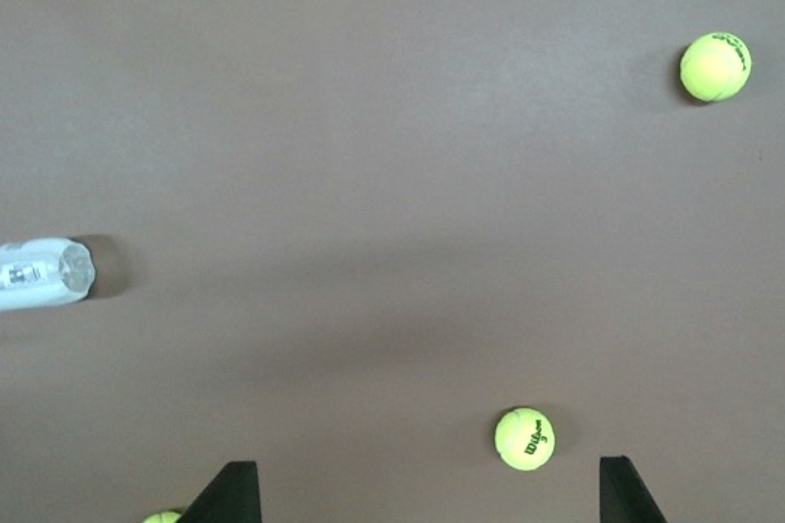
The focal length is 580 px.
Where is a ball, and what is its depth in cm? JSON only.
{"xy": [715, 63], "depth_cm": 56.6}
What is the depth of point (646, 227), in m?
0.655
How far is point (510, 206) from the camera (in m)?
0.653
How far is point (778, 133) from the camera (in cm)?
63.2
